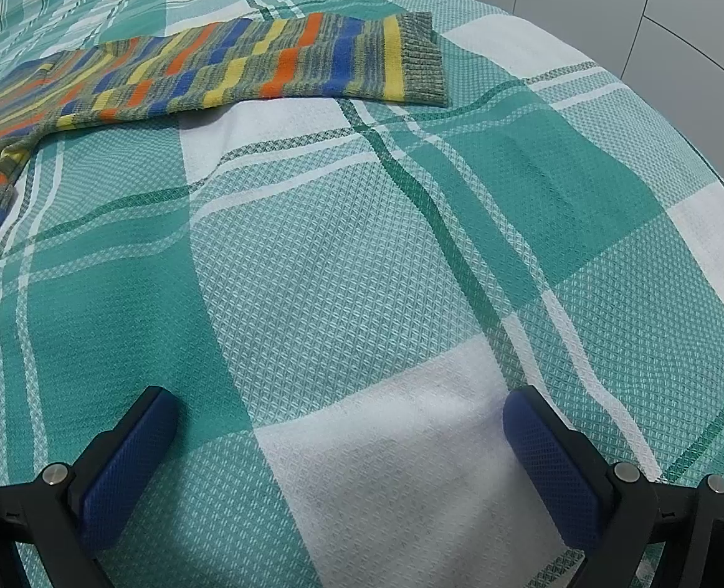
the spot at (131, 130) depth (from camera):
0.152 m.
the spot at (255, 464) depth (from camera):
0.087 m.
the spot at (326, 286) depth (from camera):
0.109 m.
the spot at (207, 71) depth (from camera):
0.164 m.
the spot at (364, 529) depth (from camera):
0.079 m.
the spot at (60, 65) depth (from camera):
0.207 m.
